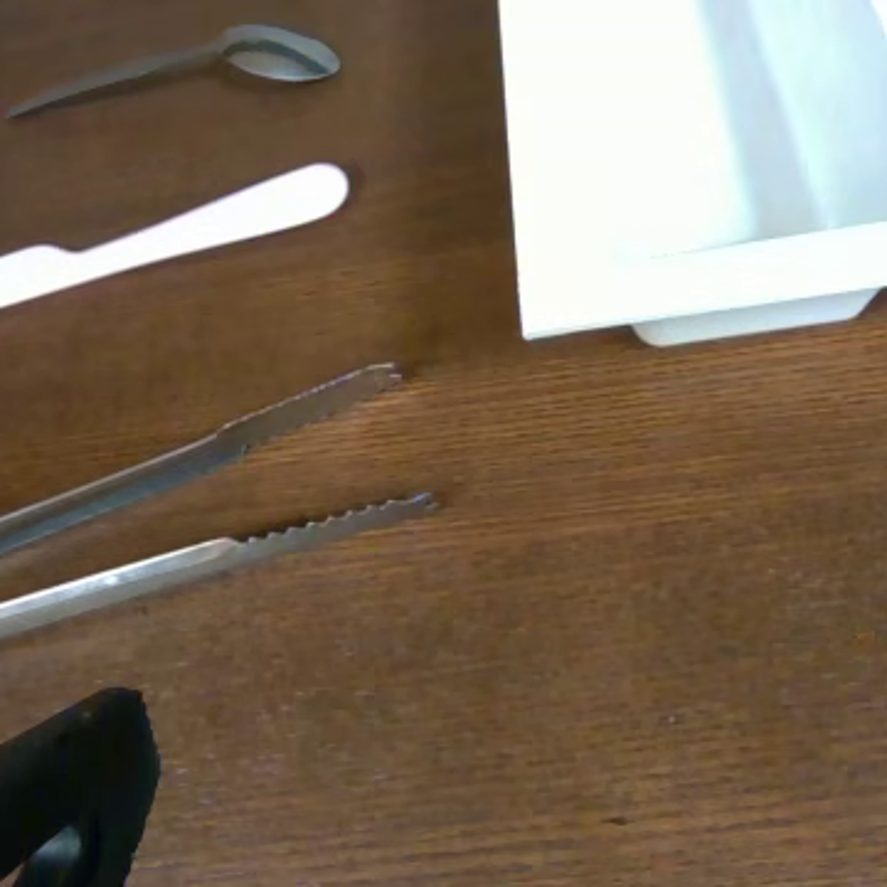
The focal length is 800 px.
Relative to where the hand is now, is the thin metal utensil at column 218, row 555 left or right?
left

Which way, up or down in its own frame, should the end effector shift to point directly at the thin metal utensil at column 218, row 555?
down

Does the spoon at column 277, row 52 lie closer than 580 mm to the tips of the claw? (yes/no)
yes

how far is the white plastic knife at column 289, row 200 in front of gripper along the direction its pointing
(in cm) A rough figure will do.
19 cm

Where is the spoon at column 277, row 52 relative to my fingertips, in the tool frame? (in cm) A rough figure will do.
9 cm to the left, then 7 cm up, then 25 cm forward

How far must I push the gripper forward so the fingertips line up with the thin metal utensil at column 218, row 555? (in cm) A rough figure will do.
10 cm

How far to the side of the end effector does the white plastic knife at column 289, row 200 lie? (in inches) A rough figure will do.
3 in to the left

